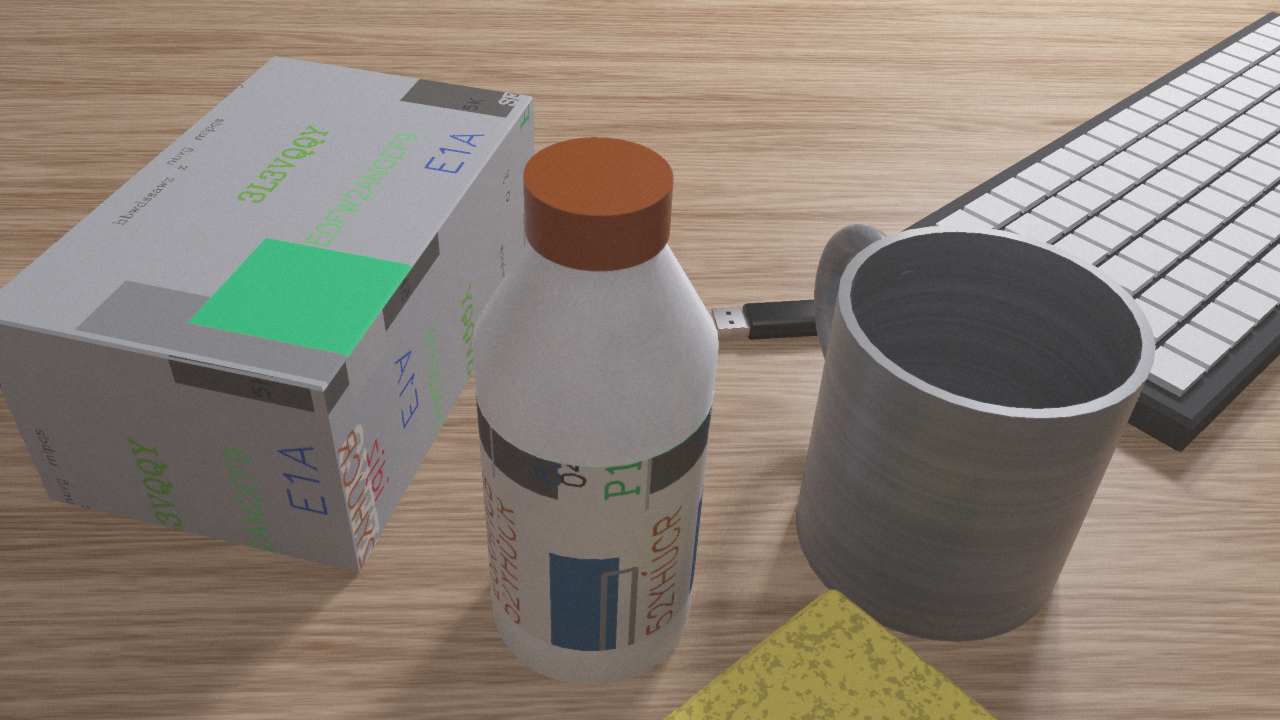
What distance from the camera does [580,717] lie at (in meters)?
0.282

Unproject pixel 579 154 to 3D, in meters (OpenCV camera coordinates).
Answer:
(-0.012, -0.042, 0.228)

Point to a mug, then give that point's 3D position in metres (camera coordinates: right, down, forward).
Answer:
(941,465), at (0.072, 0.025, 0.265)

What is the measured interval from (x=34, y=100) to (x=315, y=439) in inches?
13.23

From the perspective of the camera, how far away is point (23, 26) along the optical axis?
0.573m

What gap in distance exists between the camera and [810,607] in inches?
10.93

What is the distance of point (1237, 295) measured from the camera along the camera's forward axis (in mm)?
404

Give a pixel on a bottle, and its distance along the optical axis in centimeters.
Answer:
(594, 418), 22.8 centimeters

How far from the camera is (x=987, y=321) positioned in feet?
1.061

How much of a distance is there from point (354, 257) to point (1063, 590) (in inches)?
8.75

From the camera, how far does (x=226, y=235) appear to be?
0.316 m

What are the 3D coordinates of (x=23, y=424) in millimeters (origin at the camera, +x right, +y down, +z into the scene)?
(-171, 18, 309)

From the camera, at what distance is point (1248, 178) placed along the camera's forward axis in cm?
46.9

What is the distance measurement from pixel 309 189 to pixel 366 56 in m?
0.250

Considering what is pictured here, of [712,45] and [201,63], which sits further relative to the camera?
[712,45]

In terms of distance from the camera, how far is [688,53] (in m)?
0.578

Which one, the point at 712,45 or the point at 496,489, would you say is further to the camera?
the point at 712,45

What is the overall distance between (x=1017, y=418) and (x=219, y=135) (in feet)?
0.851

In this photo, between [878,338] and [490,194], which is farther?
[490,194]
